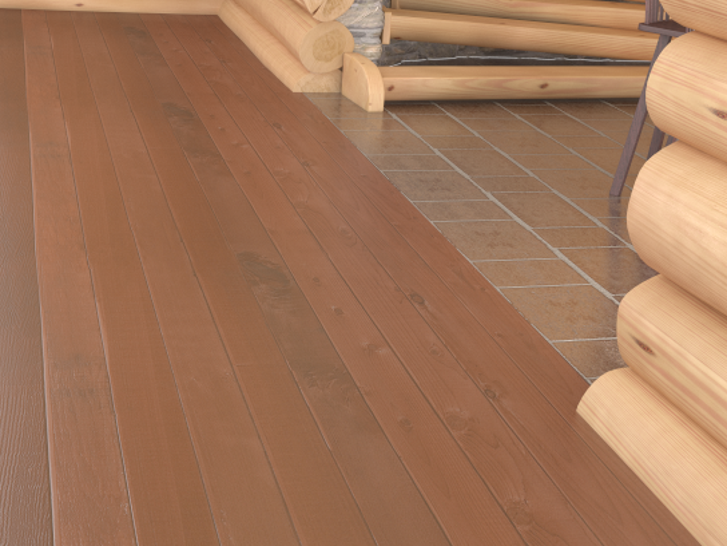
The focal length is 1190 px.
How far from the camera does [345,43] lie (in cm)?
769

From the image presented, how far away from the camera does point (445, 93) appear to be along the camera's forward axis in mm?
7607

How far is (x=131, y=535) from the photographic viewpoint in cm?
289

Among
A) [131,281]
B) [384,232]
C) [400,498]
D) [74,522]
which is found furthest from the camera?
[384,232]

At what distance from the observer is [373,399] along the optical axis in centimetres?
368

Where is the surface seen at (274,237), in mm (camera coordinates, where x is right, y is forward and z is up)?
(-377, 5039, 149)

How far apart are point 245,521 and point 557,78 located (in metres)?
5.41

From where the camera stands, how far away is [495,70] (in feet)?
25.8

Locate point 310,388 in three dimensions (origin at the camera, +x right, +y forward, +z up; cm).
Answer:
(-17, 372, -36)

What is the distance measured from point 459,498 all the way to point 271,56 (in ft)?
18.6

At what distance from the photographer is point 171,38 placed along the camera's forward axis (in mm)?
9255

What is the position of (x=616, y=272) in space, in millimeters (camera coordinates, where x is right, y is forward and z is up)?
(1054, 4924, 2)

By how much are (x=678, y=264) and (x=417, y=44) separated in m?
6.07

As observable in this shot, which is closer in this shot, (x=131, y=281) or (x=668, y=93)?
(x=668, y=93)

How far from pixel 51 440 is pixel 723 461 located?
1836 millimetres

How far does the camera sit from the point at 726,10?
302cm

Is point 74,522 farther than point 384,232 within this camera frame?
No

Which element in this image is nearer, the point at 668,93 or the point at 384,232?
the point at 668,93

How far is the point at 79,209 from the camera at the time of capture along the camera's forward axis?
5.21 meters

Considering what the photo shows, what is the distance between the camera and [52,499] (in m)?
3.02

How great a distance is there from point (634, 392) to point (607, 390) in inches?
3.9

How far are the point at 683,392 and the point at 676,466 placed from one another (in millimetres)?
205

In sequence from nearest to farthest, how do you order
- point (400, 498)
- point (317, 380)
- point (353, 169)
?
point (400, 498) → point (317, 380) → point (353, 169)
